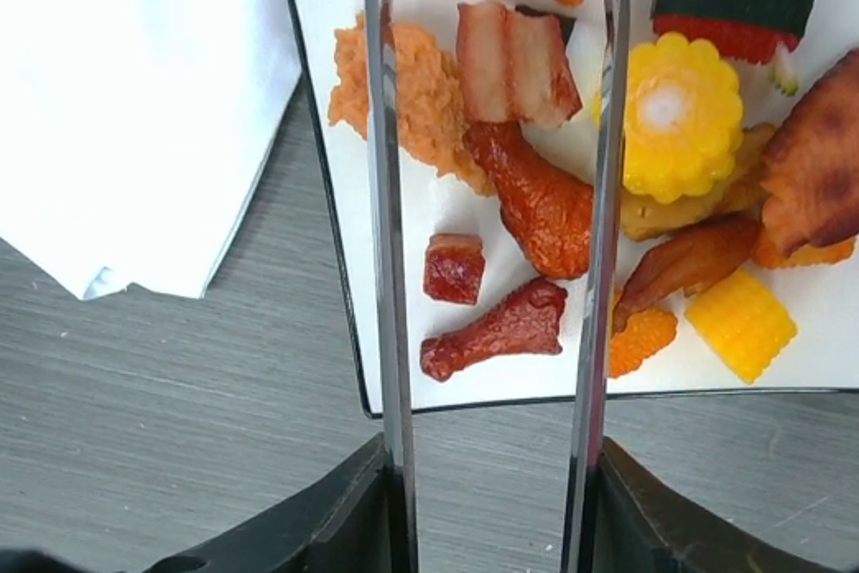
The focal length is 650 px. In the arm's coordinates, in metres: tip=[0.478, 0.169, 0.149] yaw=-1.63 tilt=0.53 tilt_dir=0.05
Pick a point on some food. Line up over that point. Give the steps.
Food: pixel (520, 325)
Spot straight below the gripper: (515, 320)
Offset right in the image ~ 0.001 m
Offset up in the image ~ -0.002 m
Image right, in the arm's axes = (cos(yaw), sin(yaw)) = (cos(-1.63), sin(-1.63)) = (-0.059, -0.998)
Image up, in the arm's axes = (-sin(yaw), cos(yaw)) = (0.998, -0.059)
Move = offset right * image right + offset up * image up = 0.001 * (-0.059, -0.998) + (-0.002) * (0.998, -0.059) = (-0.002, -0.001) m
Target = tip + move = (0.478, 0.169) + (-0.002, -0.001) = (0.476, 0.168) m
Length of the move = sqrt((-0.002)**2 + (-0.001)**2) = 0.002 m
Lined up to begin with (within 0.02 m)? 0.002 < 0.02, so yes
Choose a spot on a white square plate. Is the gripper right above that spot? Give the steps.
White square plate: pixel (846, 305)
Spot straight below the gripper: (515, 320)
Offset right in the image ~ 0.124 m
Offset up in the image ~ 0.005 m
Image right, in the arm's axes = (cos(yaw), sin(yaw)) = (cos(-1.63), sin(-1.63)) = (-0.059, -0.998)
Image up, in the arm's axes = (-sin(yaw), cos(yaw)) = (0.998, -0.059)
Move = offset right * image right + offset up * image up = 0.124 * (-0.059, -0.998) + 0.005 * (0.998, -0.059) = (-0.002, -0.124) m
Target = tip + move = (0.478, 0.169) + (-0.002, -0.124) = (0.476, 0.045) m
Length of the move = sqrt((-0.002)**2 + (-0.124)**2) = 0.124 m
Lined up (within 0.02 m)? 0.124 >= 0.02, so no
